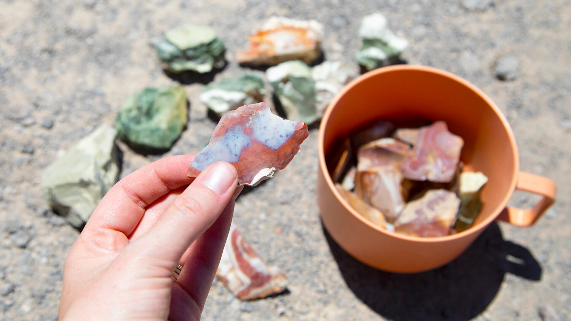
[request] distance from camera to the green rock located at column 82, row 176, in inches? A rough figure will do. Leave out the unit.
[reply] 12
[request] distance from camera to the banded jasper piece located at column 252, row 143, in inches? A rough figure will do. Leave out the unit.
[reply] 9
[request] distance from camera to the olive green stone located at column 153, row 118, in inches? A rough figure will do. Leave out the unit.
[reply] 13
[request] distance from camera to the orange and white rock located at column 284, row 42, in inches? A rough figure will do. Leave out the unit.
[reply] 14
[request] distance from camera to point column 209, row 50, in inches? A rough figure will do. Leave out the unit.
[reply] 14
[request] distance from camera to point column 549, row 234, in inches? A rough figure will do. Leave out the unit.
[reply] 13
